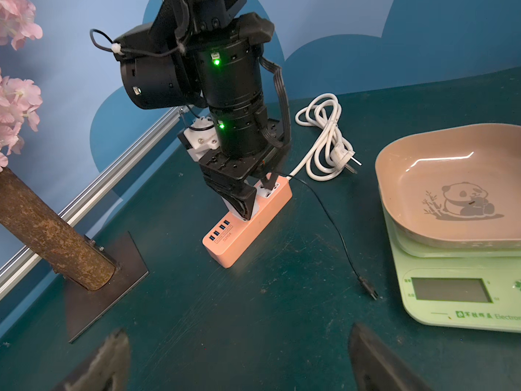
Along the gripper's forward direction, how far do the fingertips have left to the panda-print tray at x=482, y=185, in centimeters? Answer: 16.5 cm.
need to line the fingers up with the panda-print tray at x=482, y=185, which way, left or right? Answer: Right.
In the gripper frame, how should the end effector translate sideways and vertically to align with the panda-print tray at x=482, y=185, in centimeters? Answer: Right 25.2 cm; down 2.2 cm.
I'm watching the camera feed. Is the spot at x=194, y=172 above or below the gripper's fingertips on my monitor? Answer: Above.
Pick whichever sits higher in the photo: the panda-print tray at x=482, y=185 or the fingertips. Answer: The panda-print tray at x=482, y=185.
